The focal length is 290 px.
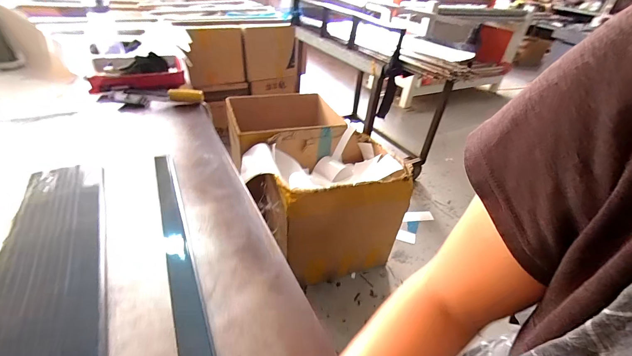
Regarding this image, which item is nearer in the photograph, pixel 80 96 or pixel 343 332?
pixel 80 96

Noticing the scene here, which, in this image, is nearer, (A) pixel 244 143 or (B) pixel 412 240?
(A) pixel 244 143

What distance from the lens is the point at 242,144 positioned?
4.158 feet

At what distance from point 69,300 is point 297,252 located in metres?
0.78

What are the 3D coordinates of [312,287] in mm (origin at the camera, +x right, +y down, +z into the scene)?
(-14, 494, 1307)

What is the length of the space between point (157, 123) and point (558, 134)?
95.3cm

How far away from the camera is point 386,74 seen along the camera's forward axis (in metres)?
1.26

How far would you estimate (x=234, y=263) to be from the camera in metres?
0.48

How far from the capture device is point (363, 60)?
1375 mm

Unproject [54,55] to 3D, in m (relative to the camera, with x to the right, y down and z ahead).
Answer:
(-0.925, -0.432, 1.019)

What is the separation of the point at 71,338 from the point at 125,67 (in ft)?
3.46

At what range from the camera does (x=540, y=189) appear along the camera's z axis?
157mm

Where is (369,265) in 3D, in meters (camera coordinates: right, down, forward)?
(0.255, 0.417, 1.369)

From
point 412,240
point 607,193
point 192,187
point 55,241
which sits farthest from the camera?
point 412,240

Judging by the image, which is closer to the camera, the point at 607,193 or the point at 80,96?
the point at 607,193

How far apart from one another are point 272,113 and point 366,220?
88.7 cm

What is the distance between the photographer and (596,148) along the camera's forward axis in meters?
0.13

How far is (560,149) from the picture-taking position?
0.14 meters

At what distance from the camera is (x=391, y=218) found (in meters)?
1.24

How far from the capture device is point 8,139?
2.442 ft

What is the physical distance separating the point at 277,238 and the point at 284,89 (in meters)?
1.47

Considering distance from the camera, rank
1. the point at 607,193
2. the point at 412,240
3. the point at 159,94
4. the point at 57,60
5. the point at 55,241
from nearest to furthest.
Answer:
the point at 607,193
the point at 55,241
the point at 159,94
the point at 57,60
the point at 412,240

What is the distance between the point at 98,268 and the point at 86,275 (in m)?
0.02
